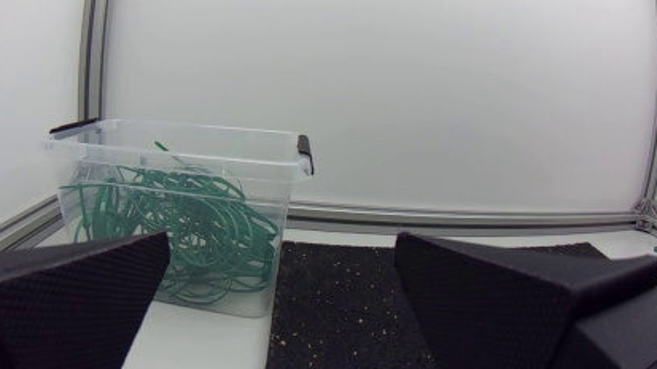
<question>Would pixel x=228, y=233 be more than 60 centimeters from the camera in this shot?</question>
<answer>no</answer>
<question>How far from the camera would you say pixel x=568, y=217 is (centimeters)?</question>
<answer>roughly 68 centimeters</answer>
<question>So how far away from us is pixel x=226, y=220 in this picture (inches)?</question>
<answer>roughly 12 inches</answer>
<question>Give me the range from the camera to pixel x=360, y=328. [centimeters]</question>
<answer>roughly 35 centimeters</answer>
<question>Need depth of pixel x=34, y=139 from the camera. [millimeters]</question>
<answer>roughly 410 millimeters</answer>
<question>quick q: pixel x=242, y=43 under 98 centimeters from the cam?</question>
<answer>yes</answer>
